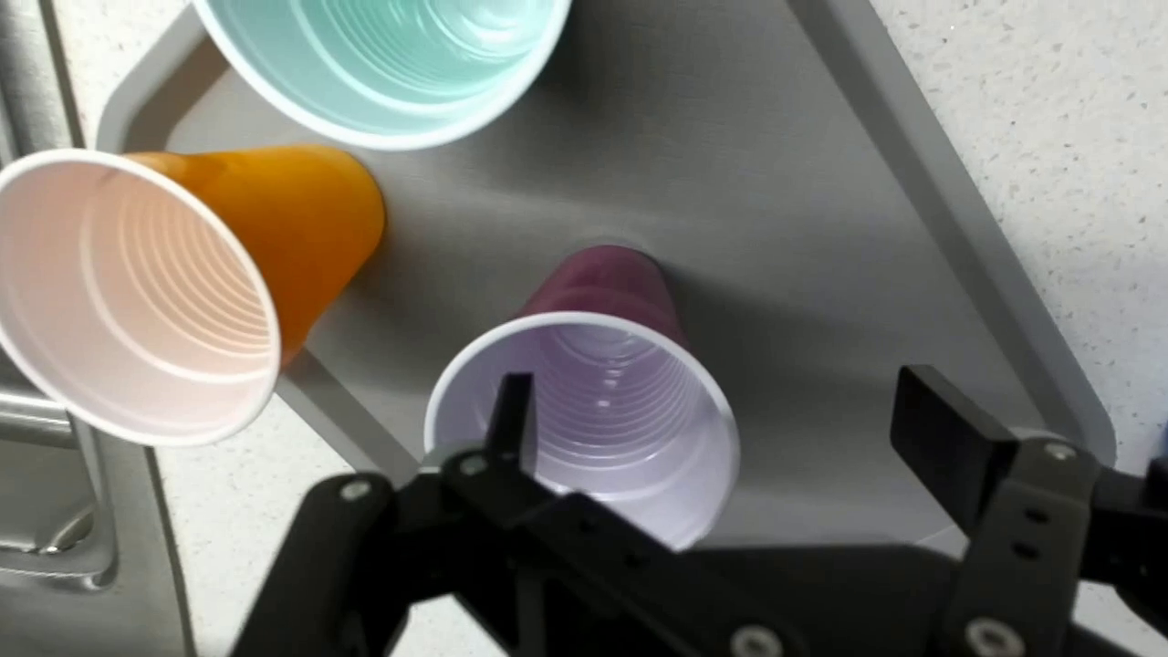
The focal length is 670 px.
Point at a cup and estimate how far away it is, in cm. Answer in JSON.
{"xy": [634, 418], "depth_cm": 26.4}
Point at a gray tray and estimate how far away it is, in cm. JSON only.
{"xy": [719, 138], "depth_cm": 27.0}
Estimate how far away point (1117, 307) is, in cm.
28.4
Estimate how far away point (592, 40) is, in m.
0.260
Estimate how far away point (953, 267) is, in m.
0.280
